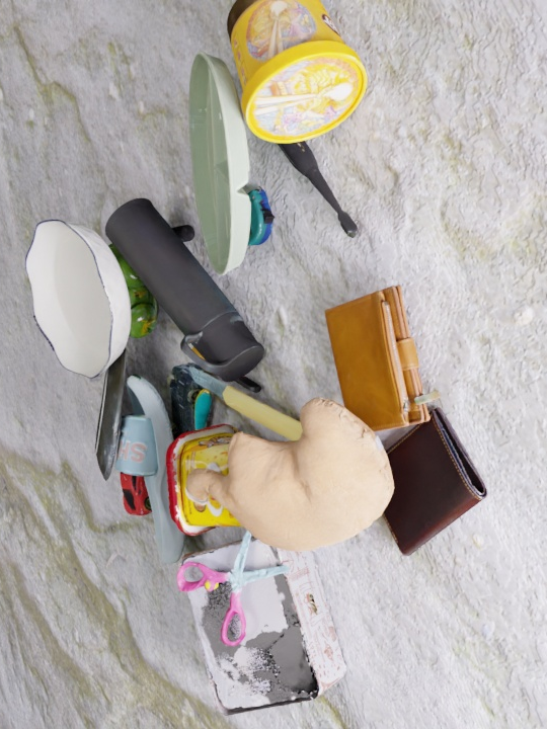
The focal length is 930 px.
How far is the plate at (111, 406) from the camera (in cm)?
121.7
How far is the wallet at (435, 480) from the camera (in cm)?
87.4
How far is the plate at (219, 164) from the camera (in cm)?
97.5
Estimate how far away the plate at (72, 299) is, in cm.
117.9
